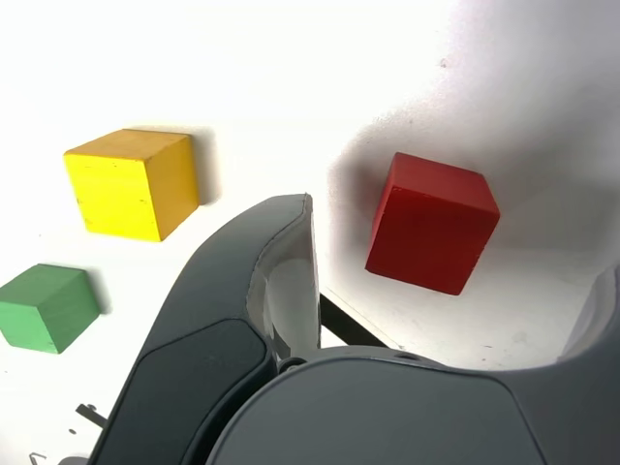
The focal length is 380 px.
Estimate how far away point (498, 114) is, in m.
0.153
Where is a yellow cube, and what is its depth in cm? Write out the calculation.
Location: (134, 183)
Endpoints: (75, 194), (197, 178)
Size in pixels = √((197 - 75)² + (194 - 178)²) = 123 px
True size ≈ 5.6 cm
Depth = focal length × true size / size in pixels = 380 × 5.6 / 123 = 17.3 cm
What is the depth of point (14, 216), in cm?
24.6
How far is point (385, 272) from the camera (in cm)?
15.4
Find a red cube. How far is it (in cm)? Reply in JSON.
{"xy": [430, 224], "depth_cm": 14.0}
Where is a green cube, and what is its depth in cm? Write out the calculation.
Location: (46, 306)
Endpoints: (44, 351), (55, 266)
Size in pixels = √((55 - 44)² + (351 - 266)²) = 86 px
True size ≈ 5.6 cm
Depth = focal length × true size / size in pixels = 380 × 5.6 / 86 = 24.7 cm
